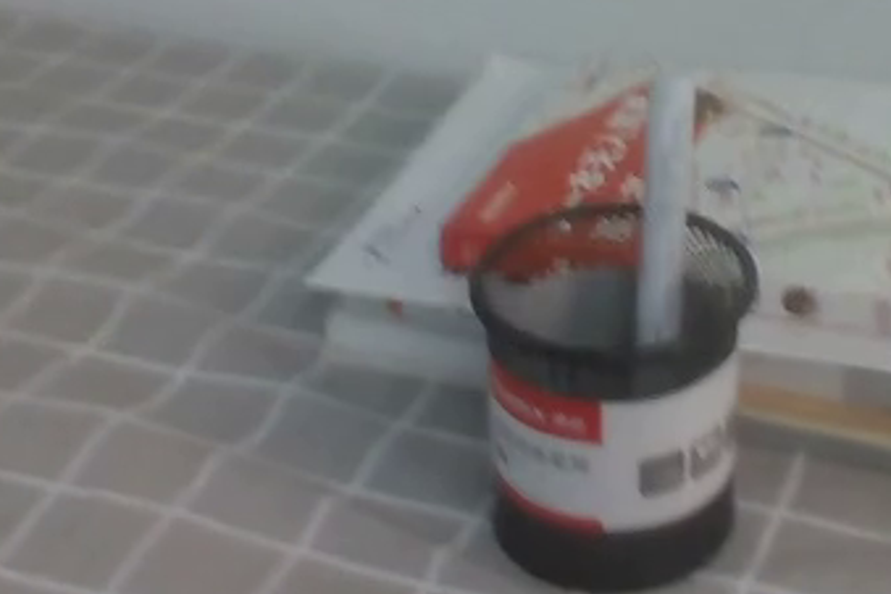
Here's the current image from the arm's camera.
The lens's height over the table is 14.6 inches.
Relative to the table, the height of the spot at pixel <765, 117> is 2.3 inches.
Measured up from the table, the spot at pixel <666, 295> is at 3.5 inches.
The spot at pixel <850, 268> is 2.2 inches above the table.
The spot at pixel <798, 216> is 2.2 inches above the table.
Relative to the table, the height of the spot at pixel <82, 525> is 0.0 inches.
